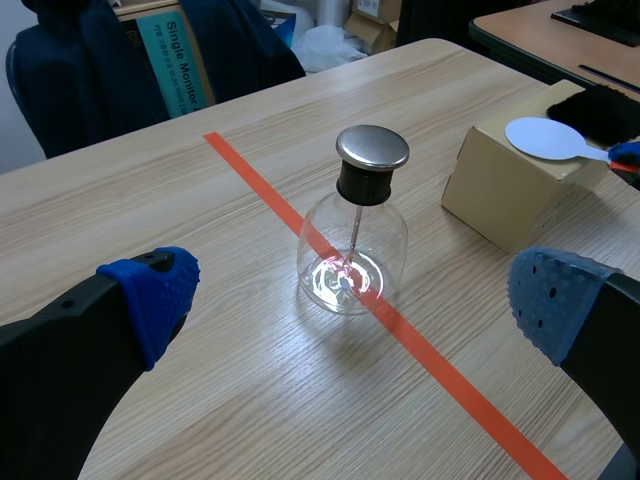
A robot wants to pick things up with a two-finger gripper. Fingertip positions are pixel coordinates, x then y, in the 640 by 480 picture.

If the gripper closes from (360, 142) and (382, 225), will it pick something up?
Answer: Yes

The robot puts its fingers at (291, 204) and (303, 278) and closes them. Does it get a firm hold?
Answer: No

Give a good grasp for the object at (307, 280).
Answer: [[326, 153], [406, 214]]

